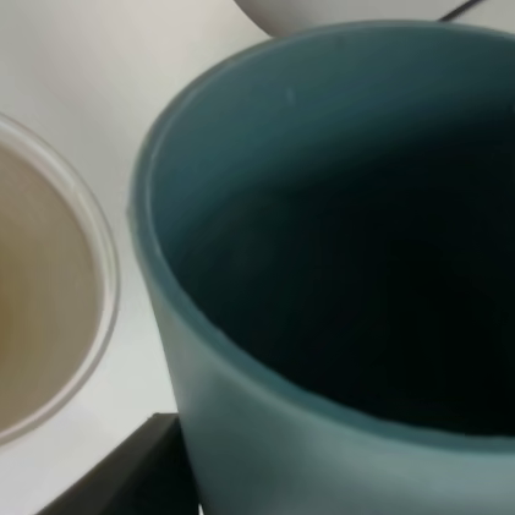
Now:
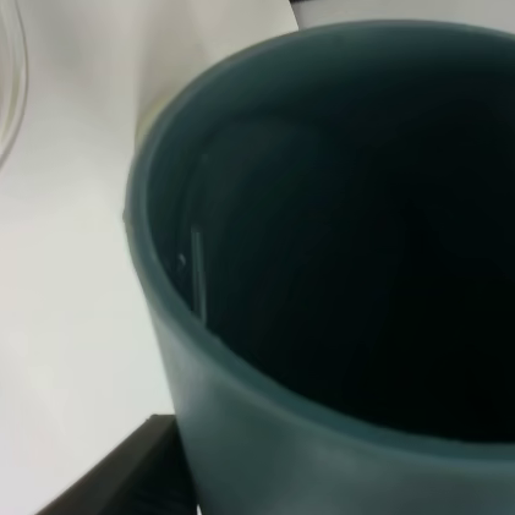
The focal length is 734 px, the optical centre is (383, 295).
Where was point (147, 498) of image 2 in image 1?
on the gripper
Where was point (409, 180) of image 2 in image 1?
[436, 246]
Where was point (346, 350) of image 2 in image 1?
[442, 408]
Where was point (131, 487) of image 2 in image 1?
on the gripper
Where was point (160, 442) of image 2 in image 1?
on the gripper
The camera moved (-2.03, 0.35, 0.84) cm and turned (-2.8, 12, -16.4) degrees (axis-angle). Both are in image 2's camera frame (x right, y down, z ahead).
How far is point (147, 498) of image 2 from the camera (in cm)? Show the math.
Match in image 1: it moves with the camera, so can't triangulate
Depth by eye ≈ 10.0 cm
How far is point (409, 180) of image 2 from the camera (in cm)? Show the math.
Match in image 1: (436, 246)
Lens distortion: small
Corrected for the turn = (436, 246) rotated by (2.8, -12, 16.4) degrees = (301, 205)
Parallax in x = 301 − 409 = -108 px
Pixels from centre = 301 − 383 = -82 px
Depth = (focal length × move right − pixels from centre × move ahead) / parallax = (734 × (-2.03) − (-82) × 0.84) / (-108) = (-1490.02 − (-68.88)) / (-108) = -1421.14 / (-108) = 13.2 cm
